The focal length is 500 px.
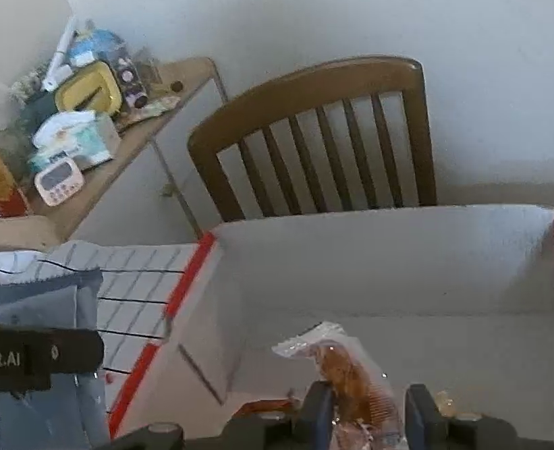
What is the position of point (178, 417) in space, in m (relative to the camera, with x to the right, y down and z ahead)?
(-0.077, 0.140, 0.350)

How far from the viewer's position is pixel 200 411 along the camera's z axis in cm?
37.8

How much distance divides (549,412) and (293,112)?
29.19 inches

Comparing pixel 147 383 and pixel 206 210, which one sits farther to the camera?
pixel 206 210

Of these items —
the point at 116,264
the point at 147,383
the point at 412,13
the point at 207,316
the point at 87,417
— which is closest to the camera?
the point at 87,417

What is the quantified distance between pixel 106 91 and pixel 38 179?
0.334m

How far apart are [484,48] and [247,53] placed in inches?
20.59

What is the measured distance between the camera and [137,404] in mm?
313

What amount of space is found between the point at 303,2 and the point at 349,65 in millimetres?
228

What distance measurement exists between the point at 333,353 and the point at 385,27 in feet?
3.174

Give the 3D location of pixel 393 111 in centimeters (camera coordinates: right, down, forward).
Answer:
(22.1, -22.5, 95.0)

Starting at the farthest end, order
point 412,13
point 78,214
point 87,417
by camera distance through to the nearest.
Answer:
1. point 412,13
2. point 78,214
3. point 87,417

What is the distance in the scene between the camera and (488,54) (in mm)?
933

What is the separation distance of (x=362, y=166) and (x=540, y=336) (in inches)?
27.44

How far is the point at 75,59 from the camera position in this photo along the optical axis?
1.017 meters

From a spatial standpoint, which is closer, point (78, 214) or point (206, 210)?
point (78, 214)

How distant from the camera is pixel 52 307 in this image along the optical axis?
0.215 m

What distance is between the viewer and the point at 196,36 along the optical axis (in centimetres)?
112.3

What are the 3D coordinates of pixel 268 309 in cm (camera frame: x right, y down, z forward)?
(-0.9, 7.7, 46.0)

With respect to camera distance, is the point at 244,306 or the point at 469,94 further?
the point at 469,94

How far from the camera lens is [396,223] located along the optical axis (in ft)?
1.179

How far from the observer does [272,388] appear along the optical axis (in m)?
0.404

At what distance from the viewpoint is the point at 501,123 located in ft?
3.355
